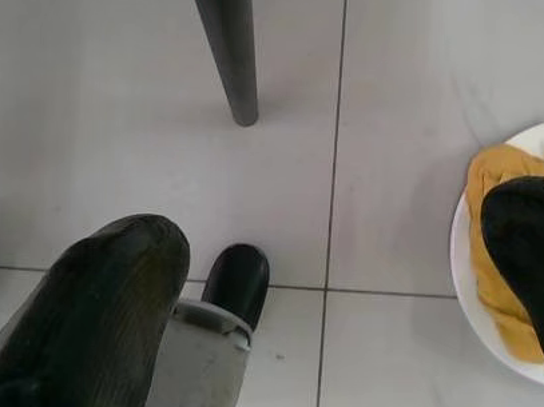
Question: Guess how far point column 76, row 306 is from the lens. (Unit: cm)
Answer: approx. 6.8 centimeters

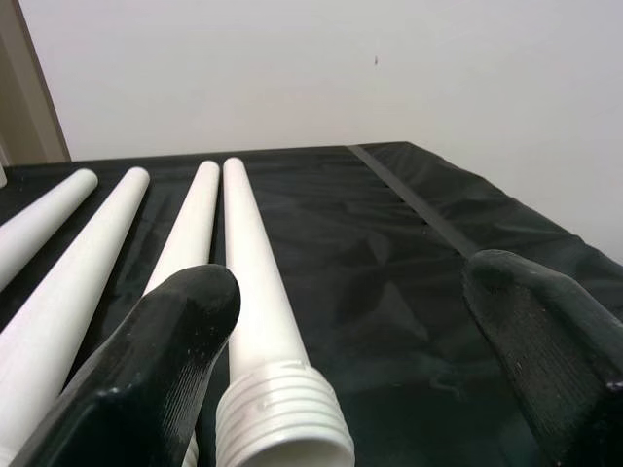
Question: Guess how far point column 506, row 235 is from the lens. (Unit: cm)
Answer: approx. 34.1 centimeters

